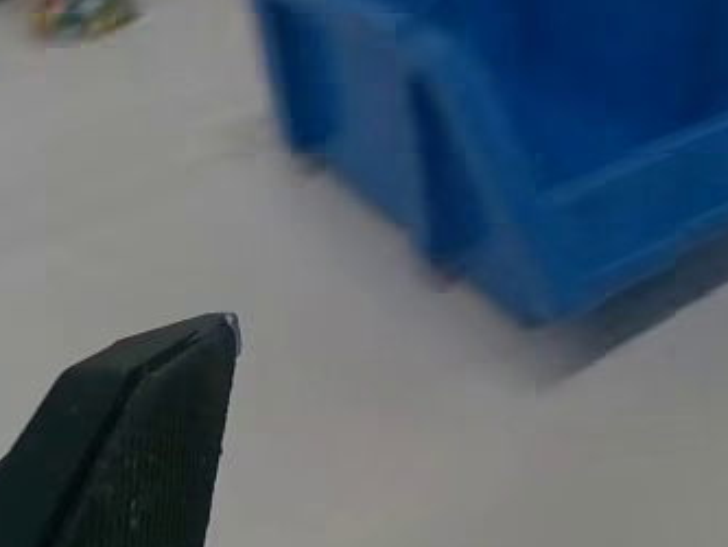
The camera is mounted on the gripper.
closest to cam between the spot at pixel (x=425, y=287) and the spot at pixel (x=40, y=53)?

spot at pixel (x=425, y=287)

How far does the camera sit from the spot at pixel (x=667, y=228)? In centimetres, please. Just the number.

22.0

Determine the distance from the spot at pixel (x=659, y=239) to the spot at pixel (x=665, y=219). In centimetres, please. Just the number.

0.5

Give me the range from the camera to the spot at pixel (x=370, y=254). In centimetres, please. Just the number.

28.6

nearer the camera? the spot at pixel (x=659, y=239) or the spot at pixel (x=265, y=195)

spot at pixel (x=659, y=239)

Tell me the distance from the camera to the spot at pixel (x=665, y=219). In centimetres, please. Just the number.

21.9

How much distance lies between the spot at pixel (x=40, y=53) and the spot at pixel (x=425, y=287), point to point? In centimetres, please. Just the number.

34.9

